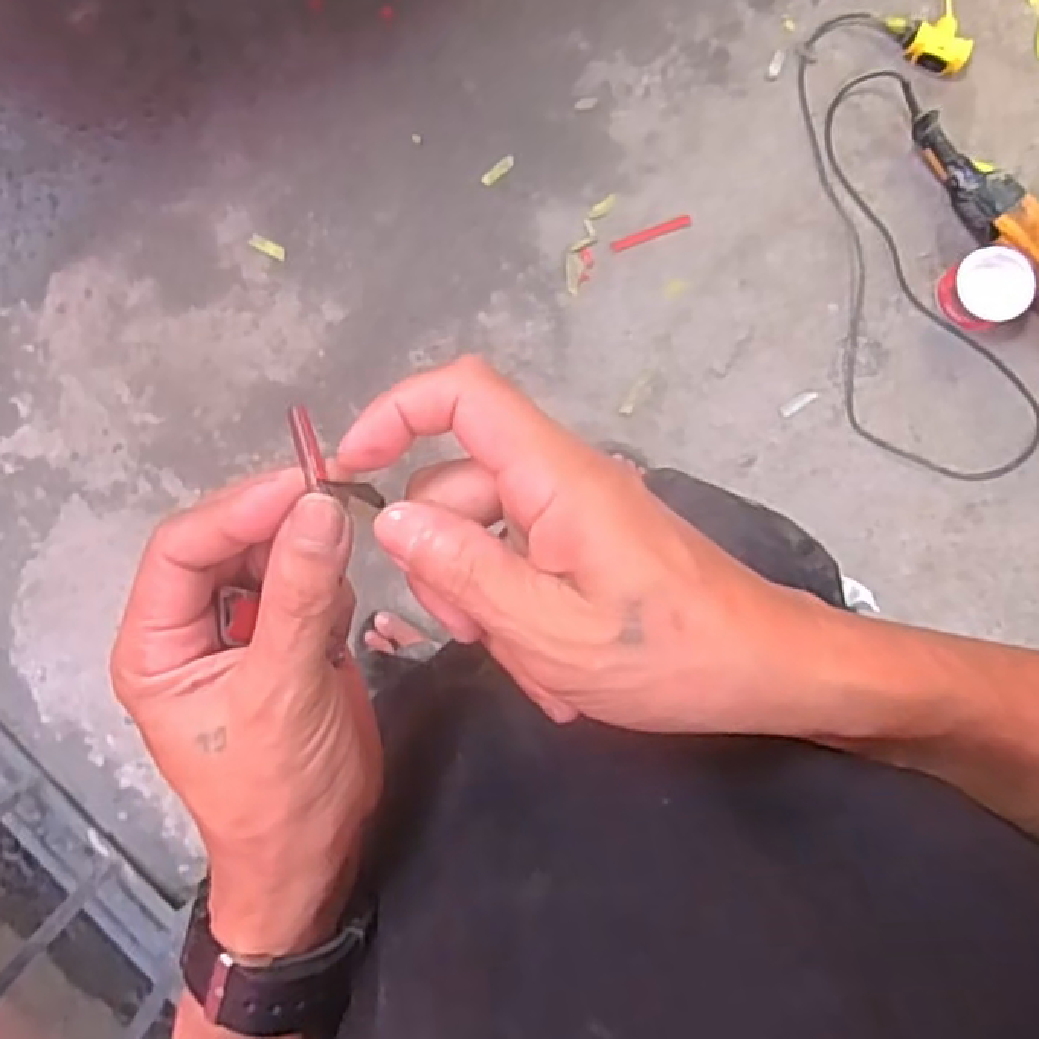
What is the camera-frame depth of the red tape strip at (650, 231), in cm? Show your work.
Edges: (609, 249), (691, 218)
Physical size parallel to the image plane ≈ 13.3 cm
Size in the image = √((691 - 609)² + (249 - 218)²) = 88 px
Focal length ≈ 920 px
Depth = focal length · physical size / size in the image = 920 · 13.3 / 88 = 139.0 cm
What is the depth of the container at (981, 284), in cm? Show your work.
Edges: (935, 290), (1038, 289)
Physical size parallel to the image plane ≈ 14.9 cm
Size in the image = √((1038 - 935)² + (290 - 289)²) = 103 px
Depth = focal length · physical size / size in the image = 920 · 14.9 / 103 = 133.1 cm
